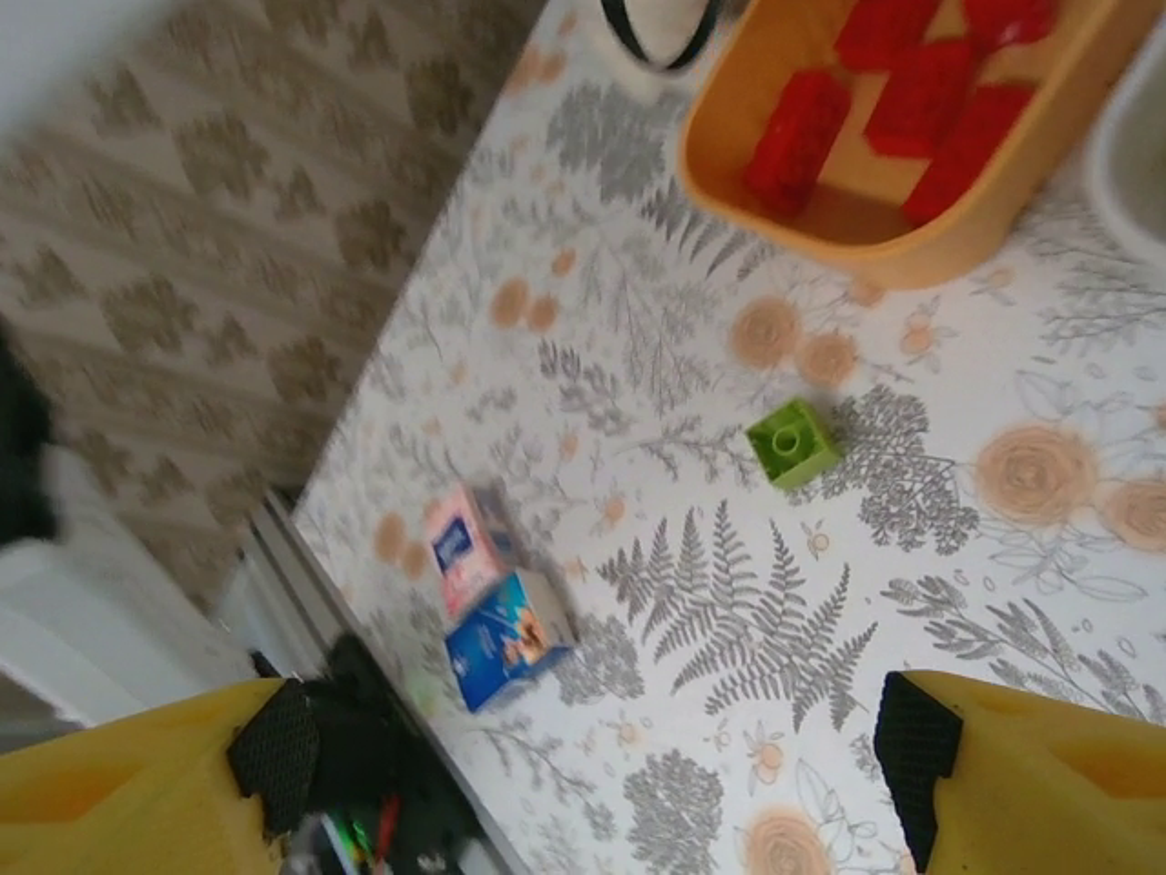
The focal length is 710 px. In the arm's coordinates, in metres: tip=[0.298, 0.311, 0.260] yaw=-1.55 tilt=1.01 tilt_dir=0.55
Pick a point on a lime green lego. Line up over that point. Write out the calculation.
Lime green lego: at (791, 442)
Where the gripper would land: (997, 707)
Error right in the picture ≈ -0.061 m
Error up in the picture ≈ 0.121 m
Picture right, in the arm's axes = (cos(yaw), sin(yaw)) = (cos(-1.55), sin(-1.55)) = (0.021, -1.000)
Picture up, in the arm's axes = (-sin(yaw), cos(yaw)) = (1.000, 0.021)
Move = error right × picture right + error up × picture up = -0.061 × (0.021, -1.000) + 0.121 × (1.000, 0.021) = (0.120, 0.064) m
Target = tip + move = (0.298, 0.311) + (0.120, 0.064) = (0.418, 0.375) m
Length of the move = √(0.120² + 0.064²) = 0.136 m
Lined up to begin with (within 0.02 m)? 0.136 ≥ 0.02, so no
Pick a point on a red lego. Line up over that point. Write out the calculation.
Red lego: at (880, 28)
Where the gripper would land: (997, 707)
Error right in the picture ≈ 0.022 m (measured parallel to the ground, though from here the point appears left of the landing spot)
Error up in the picture ≈ 0.314 m
Picture right, in the arm's axes = (cos(yaw), sin(yaw)) = (cos(-1.55), sin(-1.55)) = (0.021, -1.000)
Picture up, in the arm's axes = (-sin(yaw), cos(yaw)) = (1.000, 0.021)
Move = error right × picture right + error up × picture up = 0.022 × (0.021, -1.000) + 0.314 × (1.000, 0.021) = (0.314, -0.015) m
Target = tip + move = (0.298, 0.311) + (0.314, -0.015) = (0.612, 0.296) m
Length of the move = √(0.314² + (-0.015)²) = 0.314 m
Lined up to begin with (within 0.02 m)? 0.314 ≥ 0.02, so no
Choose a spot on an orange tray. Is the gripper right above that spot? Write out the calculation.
Orange tray: at (851, 226)
Where the gripper would land: (997, 707)
Error right in the picture ≈ -0.017 m
Error up in the picture ≈ 0.227 m
Picture right, in the arm's axes = (cos(yaw), sin(yaw)) = (cos(-1.55), sin(-1.55)) = (0.021, -1.000)
Picture up, in the arm's axes = (-sin(yaw), cos(yaw)) = (1.000, 0.021)
Move = error right × picture right + error up × picture up = -0.017 × (0.021, -1.000) + 0.227 × (1.000, 0.021) = (0.227, 0.022) m
Target = tip + move = (0.298, 0.311) + (0.227, 0.022) = (0.525, 0.333) m
Length of the move = √(0.227² + 0.022²) = 0.228 m
Lined up (within 0.02 m)? 0.228 ≥ 0.02, so no
